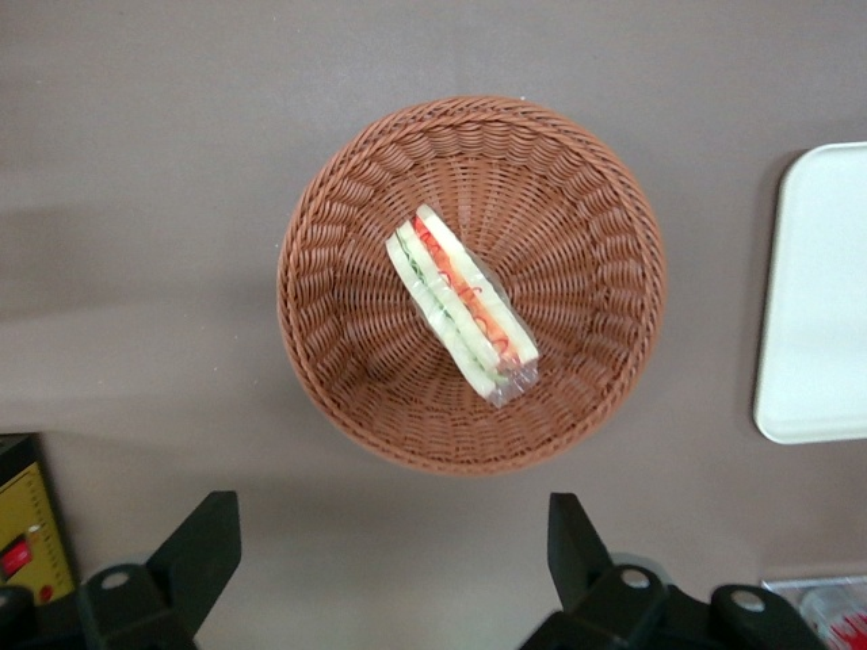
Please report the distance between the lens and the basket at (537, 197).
41.2 cm
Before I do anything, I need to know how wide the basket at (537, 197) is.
28.7 cm
